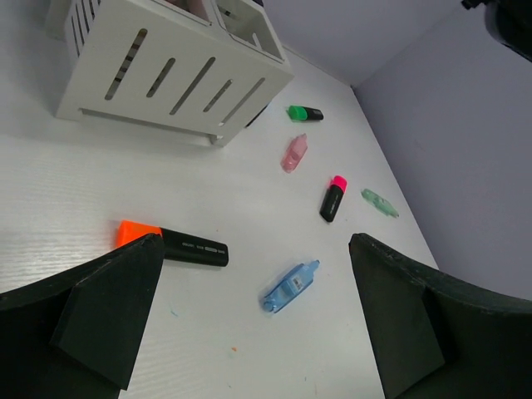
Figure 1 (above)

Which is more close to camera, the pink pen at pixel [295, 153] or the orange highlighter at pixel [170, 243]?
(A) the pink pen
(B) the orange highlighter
B

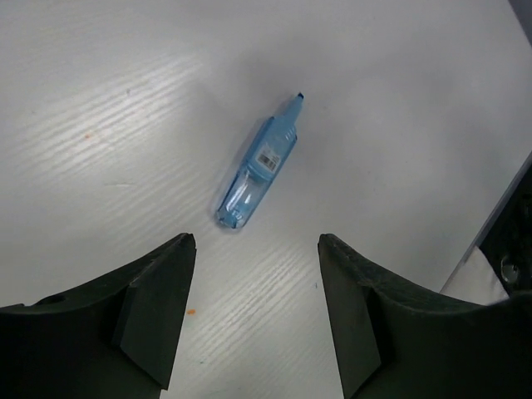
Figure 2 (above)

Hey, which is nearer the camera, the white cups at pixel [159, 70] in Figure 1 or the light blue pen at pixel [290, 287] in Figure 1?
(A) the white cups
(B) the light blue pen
A

